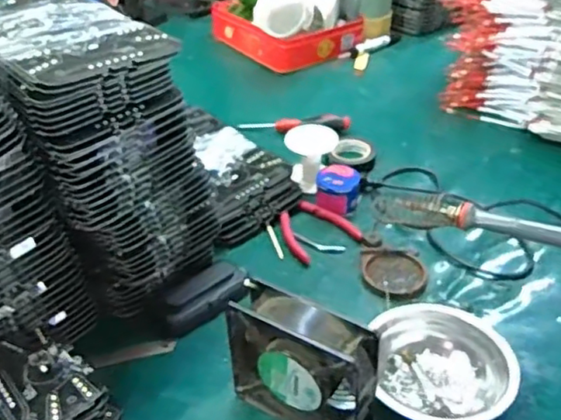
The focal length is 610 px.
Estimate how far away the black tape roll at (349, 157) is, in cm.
84.7
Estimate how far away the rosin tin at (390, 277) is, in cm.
66.9
